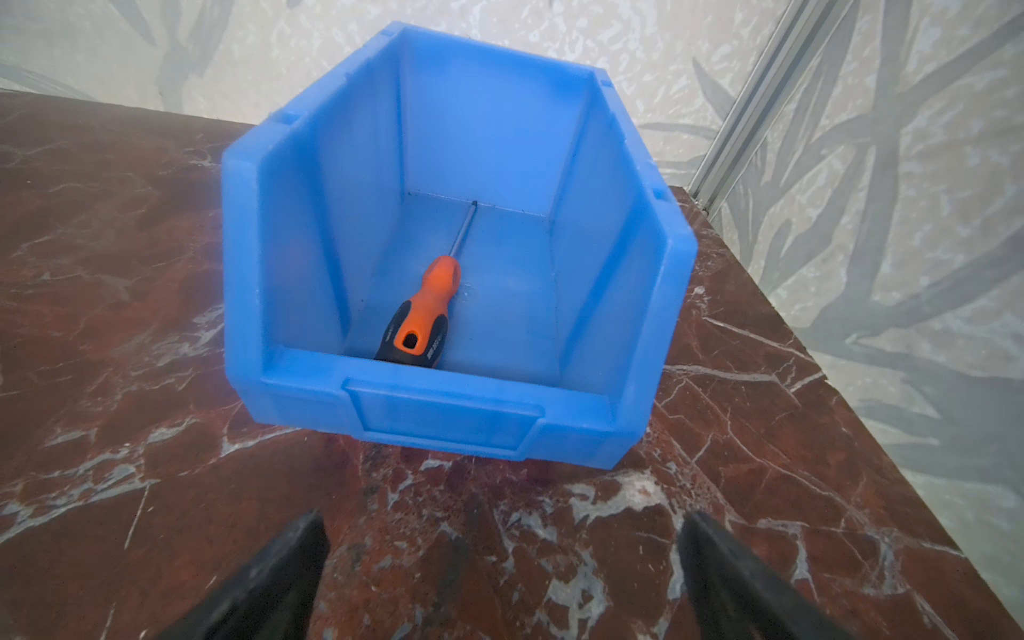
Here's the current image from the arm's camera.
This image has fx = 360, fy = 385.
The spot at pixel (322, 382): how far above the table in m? It's 0.056m up.
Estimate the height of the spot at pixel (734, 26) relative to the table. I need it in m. Its height is 0.140m.
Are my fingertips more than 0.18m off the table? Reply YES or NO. NO
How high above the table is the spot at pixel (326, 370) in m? Its height is 0.057m.
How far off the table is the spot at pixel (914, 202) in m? It's 0.087m up.
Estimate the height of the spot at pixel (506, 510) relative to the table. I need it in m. It's 0.000m up.
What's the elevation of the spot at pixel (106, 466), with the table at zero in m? It's 0.000m up.
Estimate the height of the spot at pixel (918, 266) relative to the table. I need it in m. It's 0.059m up.
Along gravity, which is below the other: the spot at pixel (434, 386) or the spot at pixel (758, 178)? It's the spot at pixel (758, 178).
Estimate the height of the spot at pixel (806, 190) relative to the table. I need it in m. Its height is 0.051m.
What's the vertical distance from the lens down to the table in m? The camera is at 0.173m.
